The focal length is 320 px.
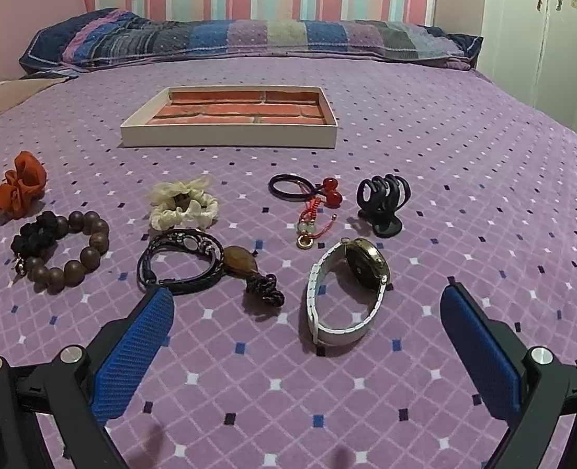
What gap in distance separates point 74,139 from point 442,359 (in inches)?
24.66

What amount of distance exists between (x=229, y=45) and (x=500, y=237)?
120.5 cm

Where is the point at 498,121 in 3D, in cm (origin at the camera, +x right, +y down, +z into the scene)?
(48.3, -24.7, 59.6)

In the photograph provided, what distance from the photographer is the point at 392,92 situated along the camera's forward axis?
723mm

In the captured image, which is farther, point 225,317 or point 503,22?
point 503,22

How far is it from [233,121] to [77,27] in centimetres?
145.9

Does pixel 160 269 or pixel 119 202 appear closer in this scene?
pixel 160 269

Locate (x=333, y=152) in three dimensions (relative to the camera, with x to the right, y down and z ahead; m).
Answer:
(0.063, -0.115, 0.443)

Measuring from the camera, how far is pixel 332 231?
0.292 meters

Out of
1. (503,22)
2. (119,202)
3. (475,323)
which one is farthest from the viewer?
(503,22)

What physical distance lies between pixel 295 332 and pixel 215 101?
0.545 metres

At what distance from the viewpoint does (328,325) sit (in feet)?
0.711

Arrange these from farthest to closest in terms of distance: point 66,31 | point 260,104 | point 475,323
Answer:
point 66,31, point 260,104, point 475,323

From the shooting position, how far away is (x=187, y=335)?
0.210 metres

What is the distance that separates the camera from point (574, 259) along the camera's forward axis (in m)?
0.239

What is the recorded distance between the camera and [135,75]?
92.1 cm

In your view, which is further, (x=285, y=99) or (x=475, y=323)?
(x=285, y=99)

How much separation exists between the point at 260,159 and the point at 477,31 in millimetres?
1388

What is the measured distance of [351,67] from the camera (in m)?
0.983

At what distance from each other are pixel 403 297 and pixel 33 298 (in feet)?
1.019

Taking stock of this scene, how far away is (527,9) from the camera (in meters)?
0.930

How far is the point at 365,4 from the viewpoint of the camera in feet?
4.889

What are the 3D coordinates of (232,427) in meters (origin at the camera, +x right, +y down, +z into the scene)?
(-0.034, 0.116, 0.166)
